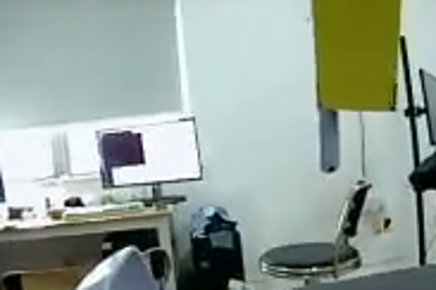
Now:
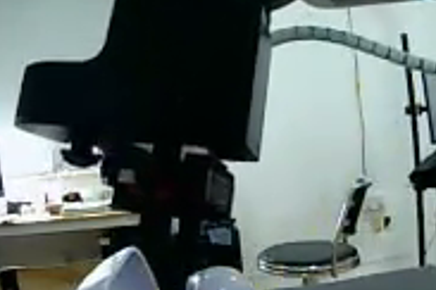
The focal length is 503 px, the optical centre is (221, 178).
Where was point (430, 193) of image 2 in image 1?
[429, 194]
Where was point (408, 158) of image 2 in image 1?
[407, 159]
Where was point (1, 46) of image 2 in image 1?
[0, 52]
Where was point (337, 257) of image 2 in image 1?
[338, 259]
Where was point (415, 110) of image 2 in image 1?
[414, 112]
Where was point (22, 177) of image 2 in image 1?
[24, 182]
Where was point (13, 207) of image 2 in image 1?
[14, 213]
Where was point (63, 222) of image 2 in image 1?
[65, 227]
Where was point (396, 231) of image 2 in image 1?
[397, 232]
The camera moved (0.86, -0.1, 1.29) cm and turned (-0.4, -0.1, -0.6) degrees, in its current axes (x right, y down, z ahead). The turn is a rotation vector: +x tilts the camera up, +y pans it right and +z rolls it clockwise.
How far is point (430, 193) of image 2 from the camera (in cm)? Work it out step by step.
In image 1: (429, 194)
Lens distortion: too large to triangulate
Depth by eye: about 279.3 cm
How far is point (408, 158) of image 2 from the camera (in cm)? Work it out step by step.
In image 1: (407, 159)
Lens distortion: too large to triangulate
Depth by eye: about 295.5 cm
